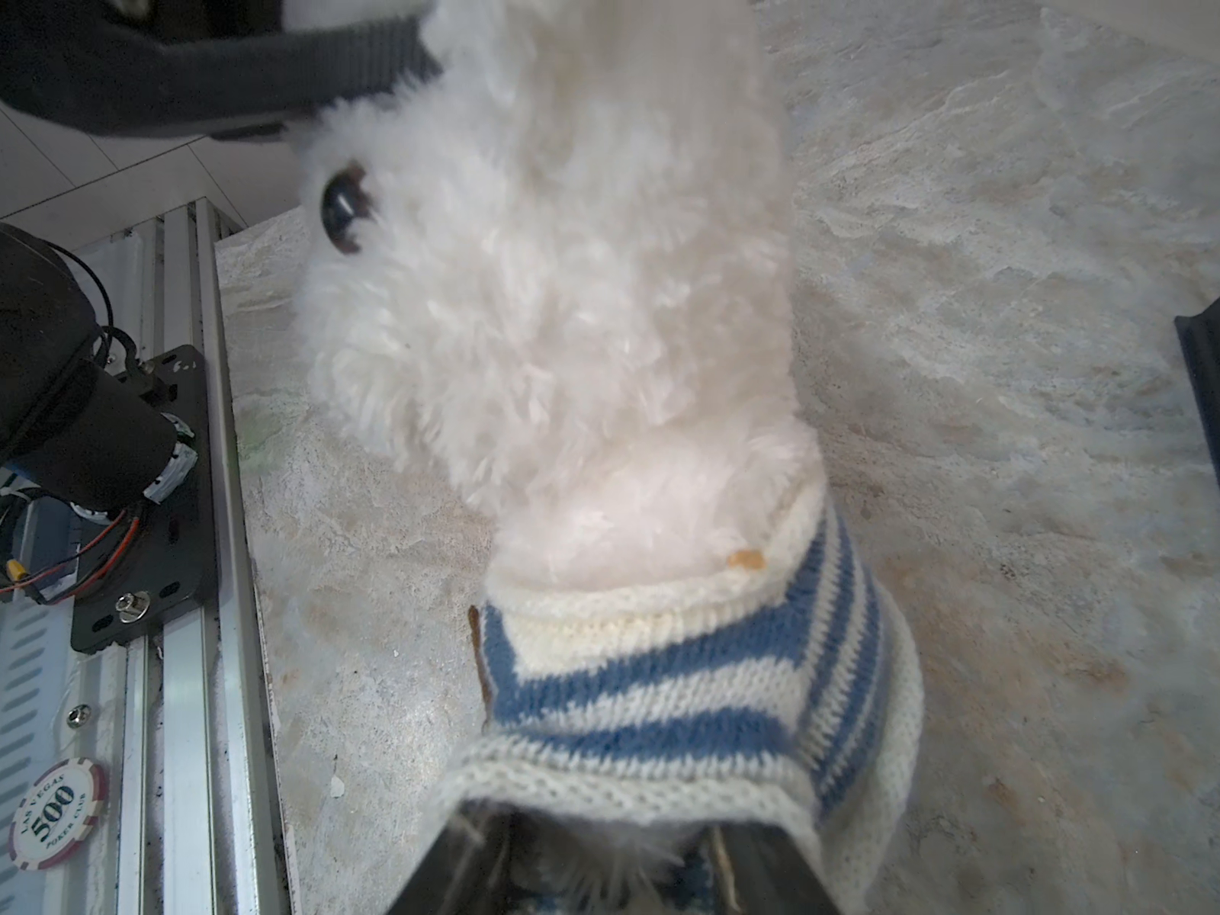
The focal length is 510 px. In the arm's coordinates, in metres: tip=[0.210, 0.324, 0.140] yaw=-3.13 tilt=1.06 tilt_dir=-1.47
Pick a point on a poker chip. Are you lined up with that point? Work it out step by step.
Poker chip: at (61, 808)
Where the gripper would land if it went straight down: (595, 787)
Gap right in the image ≈ -0.258 m
Gap up in the image ≈ 0.009 m, ignoring height (the point only appears below the landing spot because of the viewpoint)
Image right, in the arm's axes = (cos(yaw), sin(yaw)) = (cos(-3.13), sin(-3.13)) = (-1.000, -0.012)
Image up, in the arm's axes = (-sin(yaw), cos(yaw)) = (0.012, -1.000)
Move = gap right × image right + gap up × image up = -0.258 × (-1.000, -0.012) + 0.009 × (0.012, -1.000) = (0.258, -0.006) m
Target = tip + move = (0.210, 0.324) + (0.258, -0.006) = (0.468, 0.318) m
Length of the move = √(0.258² + (-0.006)²) = 0.258 m
Lined up (within 0.02 m)? 0.258 ≥ 0.02, so no
